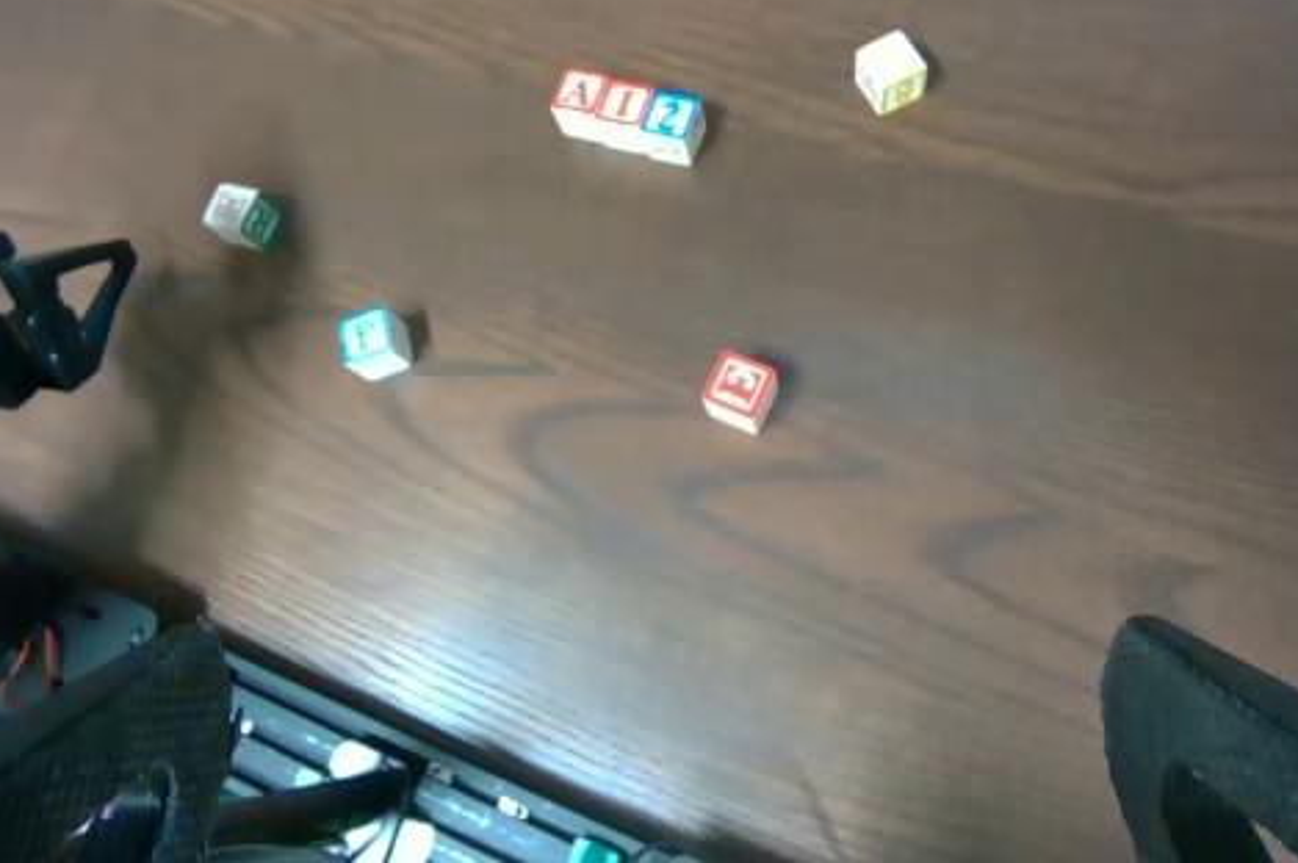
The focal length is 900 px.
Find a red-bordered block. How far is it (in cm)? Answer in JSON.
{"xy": [579, 98], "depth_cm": 54.8}
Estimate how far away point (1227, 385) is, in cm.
45.0
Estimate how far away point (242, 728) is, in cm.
47.7
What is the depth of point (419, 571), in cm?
50.0
